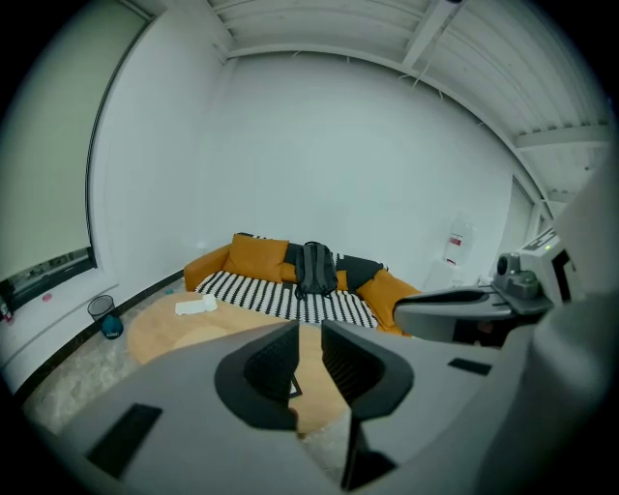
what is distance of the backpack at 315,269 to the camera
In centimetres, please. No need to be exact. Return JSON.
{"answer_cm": 120}

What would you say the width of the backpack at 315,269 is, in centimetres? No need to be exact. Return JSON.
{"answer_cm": 32}

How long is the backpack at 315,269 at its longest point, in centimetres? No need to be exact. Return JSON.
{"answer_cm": 46}

